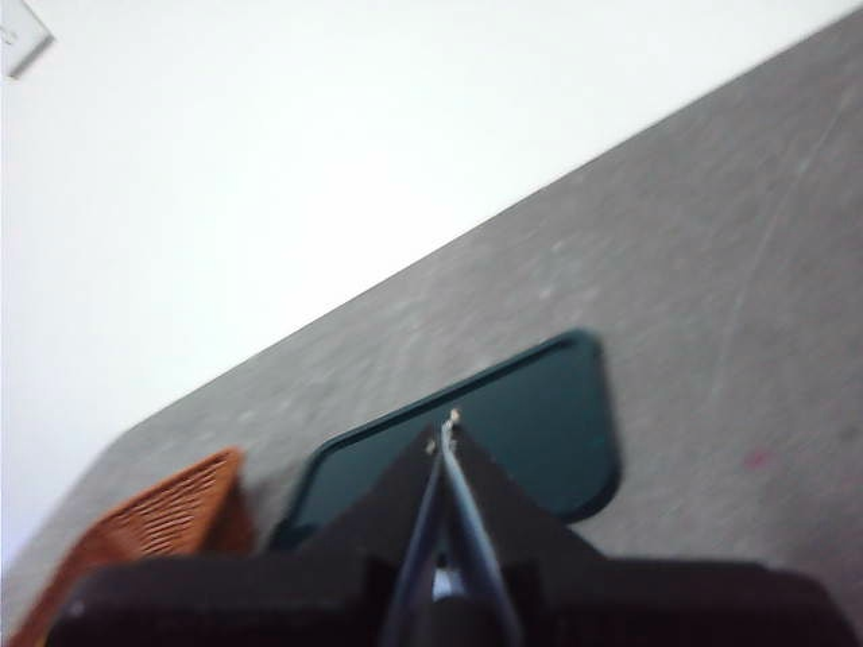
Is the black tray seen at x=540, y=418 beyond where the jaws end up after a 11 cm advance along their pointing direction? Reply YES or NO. YES
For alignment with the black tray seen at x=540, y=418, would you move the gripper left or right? Right
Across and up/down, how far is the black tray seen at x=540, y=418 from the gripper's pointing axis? 6.1 cm to the right; 12.2 cm down
